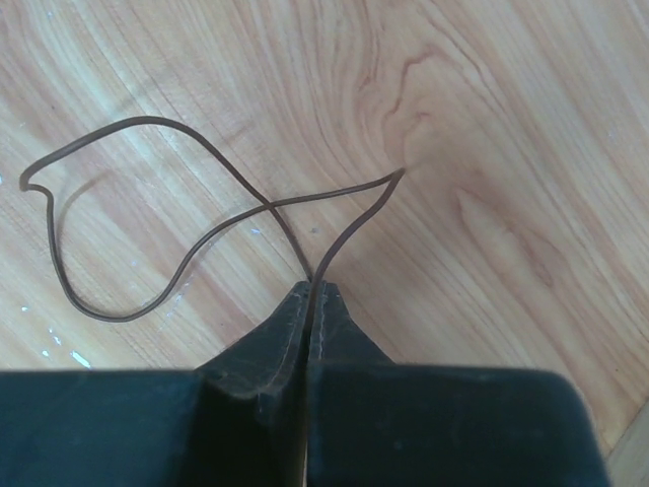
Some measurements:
What's the camera's distance to the spot at pixel (266, 31) (inches)?
5.2in
How far are the spot at pixel (68, 126) and the spot at pixel (217, 199) from each other (inches)?
2.1in
9in — is the spot at pixel (68, 126) closer than that to the camera?
yes
How far is the spot at pixel (382, 251) located from the spot at pixel (603, 62) (inches)?
3.5in
does the spot at pixel (603, 62) sit further than 2.1in away from the lens
yes
Report the depth value at the spot at pixel (382, 251). I need it in inches.
5.8in
Please tell me the depth of the spot at pixel (217, 199) as seen from the camera. I need it in inches.
5.7in
